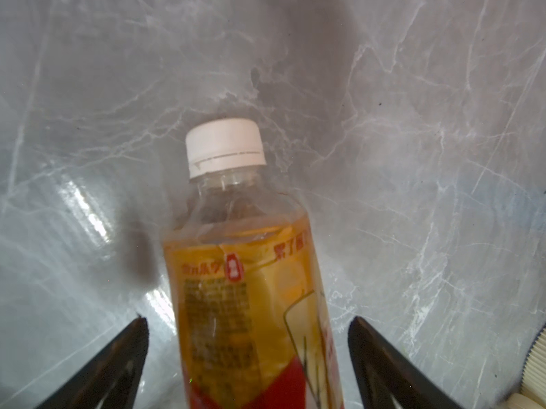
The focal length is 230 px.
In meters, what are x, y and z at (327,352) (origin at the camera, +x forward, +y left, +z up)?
(0.081, -0.018, -0.047)

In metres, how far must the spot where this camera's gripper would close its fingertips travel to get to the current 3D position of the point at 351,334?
0.043

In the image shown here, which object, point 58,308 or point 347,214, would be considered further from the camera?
point 347,214

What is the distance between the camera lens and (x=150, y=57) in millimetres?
88

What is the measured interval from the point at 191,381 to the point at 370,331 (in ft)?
0.209

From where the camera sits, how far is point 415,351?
198 mm

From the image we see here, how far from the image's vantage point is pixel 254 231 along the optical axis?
0.070 metres

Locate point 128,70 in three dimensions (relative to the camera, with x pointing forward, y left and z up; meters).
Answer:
(0.086, 0.058, 0.051)

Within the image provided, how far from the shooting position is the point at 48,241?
0.088m

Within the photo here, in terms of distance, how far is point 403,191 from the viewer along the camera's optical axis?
0.503 feet

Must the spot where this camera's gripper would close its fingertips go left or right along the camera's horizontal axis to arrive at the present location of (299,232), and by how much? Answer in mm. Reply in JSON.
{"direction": "right", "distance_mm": 19}

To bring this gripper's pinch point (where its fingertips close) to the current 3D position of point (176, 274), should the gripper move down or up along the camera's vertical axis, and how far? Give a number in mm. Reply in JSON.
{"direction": "up", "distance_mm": 28}

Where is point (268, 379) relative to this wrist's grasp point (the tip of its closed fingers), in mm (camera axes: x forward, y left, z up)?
(-27, -9, 2)

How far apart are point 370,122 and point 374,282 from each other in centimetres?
9.7

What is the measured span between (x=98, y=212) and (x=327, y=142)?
115 mm

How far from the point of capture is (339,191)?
5.36 inches

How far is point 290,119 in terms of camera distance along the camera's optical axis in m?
0.115

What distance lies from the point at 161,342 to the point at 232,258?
0.088 meters

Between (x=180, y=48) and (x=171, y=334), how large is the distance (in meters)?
0.129

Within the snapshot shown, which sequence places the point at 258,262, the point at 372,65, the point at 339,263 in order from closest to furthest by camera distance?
the point at 258,262
the point at 372,65
the point at 339,263

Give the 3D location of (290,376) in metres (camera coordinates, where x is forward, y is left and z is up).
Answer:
(0.069, -0.005, -0.047)

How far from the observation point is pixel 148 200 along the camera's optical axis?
9.9 cm

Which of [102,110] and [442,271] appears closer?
[102,110]

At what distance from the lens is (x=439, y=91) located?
14.5 cm

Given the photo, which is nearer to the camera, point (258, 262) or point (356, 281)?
point (258, 262)

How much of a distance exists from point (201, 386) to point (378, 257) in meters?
0.128

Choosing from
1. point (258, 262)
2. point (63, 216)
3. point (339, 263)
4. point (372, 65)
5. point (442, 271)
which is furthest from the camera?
point (442, 271)
